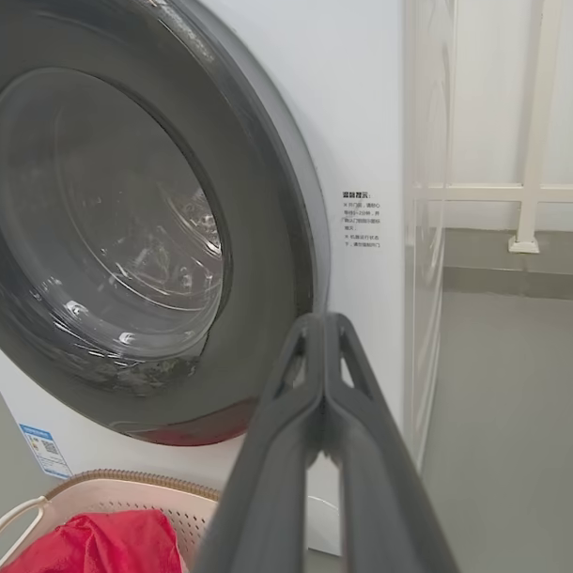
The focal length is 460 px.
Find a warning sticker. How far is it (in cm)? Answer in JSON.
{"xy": [360, 207], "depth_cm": 34.7}
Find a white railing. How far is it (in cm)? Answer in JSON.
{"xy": [531, 193], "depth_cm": 105.8}
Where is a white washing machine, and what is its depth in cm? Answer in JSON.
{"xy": [134, 70], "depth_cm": 33.0}
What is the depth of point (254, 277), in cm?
36.1
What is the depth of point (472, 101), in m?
1.042
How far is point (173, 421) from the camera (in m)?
0.471
